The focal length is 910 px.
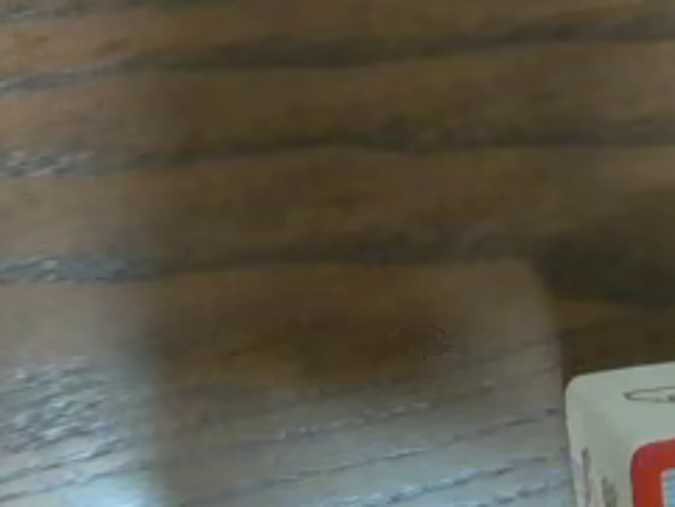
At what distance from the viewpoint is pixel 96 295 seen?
12.4 cm

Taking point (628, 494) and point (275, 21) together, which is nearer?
point (628, 494)

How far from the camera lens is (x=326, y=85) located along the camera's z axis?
12.0cm

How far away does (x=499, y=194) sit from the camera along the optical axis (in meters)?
0.12

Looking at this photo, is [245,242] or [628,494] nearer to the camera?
[628,494]

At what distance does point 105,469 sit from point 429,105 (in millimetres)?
66

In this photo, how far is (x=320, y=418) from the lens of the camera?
0.409ft

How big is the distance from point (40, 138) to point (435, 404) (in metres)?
0.06

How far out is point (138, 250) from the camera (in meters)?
0.12

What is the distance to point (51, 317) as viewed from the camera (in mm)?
124

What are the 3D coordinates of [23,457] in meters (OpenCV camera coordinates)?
(-0.043, 0.028, 0.126)

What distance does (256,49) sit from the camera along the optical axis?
120mm

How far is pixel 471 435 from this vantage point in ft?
0.41

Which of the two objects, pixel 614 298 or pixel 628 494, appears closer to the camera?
pixel 628 494

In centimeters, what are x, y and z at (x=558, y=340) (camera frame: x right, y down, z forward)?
(3.0, 1.2, 12.3)

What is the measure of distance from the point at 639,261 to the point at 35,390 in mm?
84

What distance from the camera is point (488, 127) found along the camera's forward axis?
0.12 m

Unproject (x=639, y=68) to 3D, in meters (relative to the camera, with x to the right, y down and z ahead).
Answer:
(0.040, -0.025, 0.119)

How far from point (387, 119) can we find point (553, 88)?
2.2 centimetres
